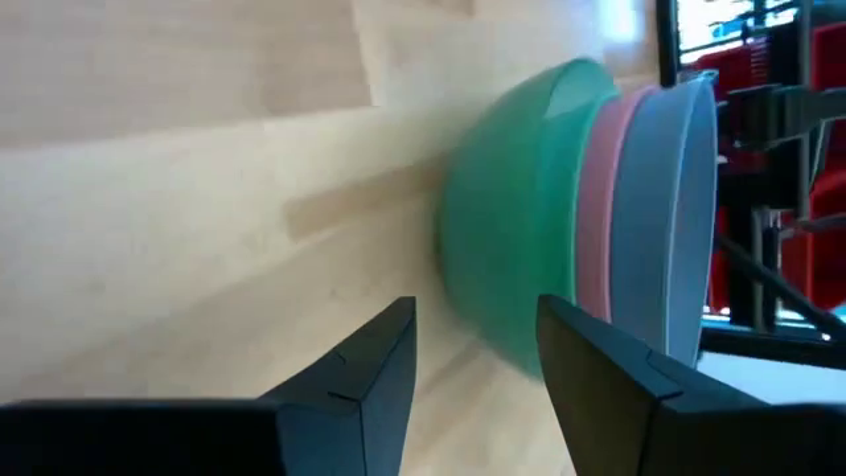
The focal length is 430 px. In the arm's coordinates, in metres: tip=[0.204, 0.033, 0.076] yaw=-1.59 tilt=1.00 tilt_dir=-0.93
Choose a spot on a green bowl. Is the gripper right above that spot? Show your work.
Green bowl: at (509, 266)
Where the gripper would land: (283, 320)
Gap right in the picture ≈ 0.062 m
Gap up in the picture ≈ 0.021 m
Picture right, in the arm's axes = (cos(yaw), sin(yaw)) = (cos(-1.59), sin(-1.59)) = (-0.019, -1.000)
Picture up, in the arm's axes = (-sin(yaw), cos(yaw)) = (1.000, -0.019)
Move = gap right · picture right + gap up · picture up = 0.062 · (-0.019, -1.000) + 0.021 · (1.000, -0.019) = (0.020, -0.062) m
New position = tip + move = (0.204, 0.033) + (0.020, -0.062) = (0.224, -0.029) m
Distance to move = √(0.020² + (-0.062)²) = 0.065 m
Lined up (within 0.02 m)? 0.065 ≥ 0.02, so no
